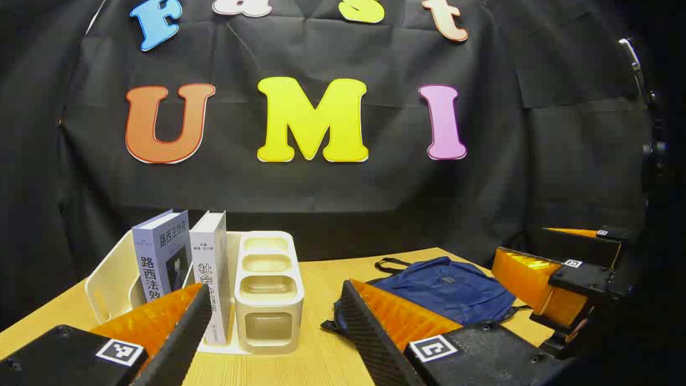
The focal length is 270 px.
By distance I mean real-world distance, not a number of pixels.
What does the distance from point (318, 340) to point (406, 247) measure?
56.5 cm

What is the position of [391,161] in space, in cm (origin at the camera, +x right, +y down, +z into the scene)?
(15.9, -11.3, 84.4)

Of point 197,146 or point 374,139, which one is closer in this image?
point 197,146

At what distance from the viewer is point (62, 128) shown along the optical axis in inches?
18.48

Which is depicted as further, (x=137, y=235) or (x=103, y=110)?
(x=103, y=110)

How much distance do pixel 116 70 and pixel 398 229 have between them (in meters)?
1.163

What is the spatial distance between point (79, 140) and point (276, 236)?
75.9cm

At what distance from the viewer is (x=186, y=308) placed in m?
0.106

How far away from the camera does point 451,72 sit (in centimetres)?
83.1

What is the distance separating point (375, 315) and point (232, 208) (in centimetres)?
68.9

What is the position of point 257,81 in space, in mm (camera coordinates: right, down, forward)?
(-250, -391, 712)

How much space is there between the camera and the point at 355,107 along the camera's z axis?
80.3cm

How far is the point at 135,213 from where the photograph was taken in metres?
0.624

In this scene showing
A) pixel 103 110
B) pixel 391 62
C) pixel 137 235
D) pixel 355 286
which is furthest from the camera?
pixel 391 62

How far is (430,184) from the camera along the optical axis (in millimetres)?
889

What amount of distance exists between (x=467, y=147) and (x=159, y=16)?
1.259m

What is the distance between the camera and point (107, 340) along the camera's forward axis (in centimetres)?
5.2

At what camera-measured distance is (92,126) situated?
536 mm

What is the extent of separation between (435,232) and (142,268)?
2.929 feet

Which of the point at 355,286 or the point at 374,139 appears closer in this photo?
the point at 355,286

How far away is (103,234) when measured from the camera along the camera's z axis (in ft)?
1.953

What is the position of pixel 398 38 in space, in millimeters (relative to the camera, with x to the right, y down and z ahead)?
(246, -632, 817)

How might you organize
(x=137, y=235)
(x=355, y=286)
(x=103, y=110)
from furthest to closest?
(x=103, y=110), (x=137, y=235), (x=355, y=286)
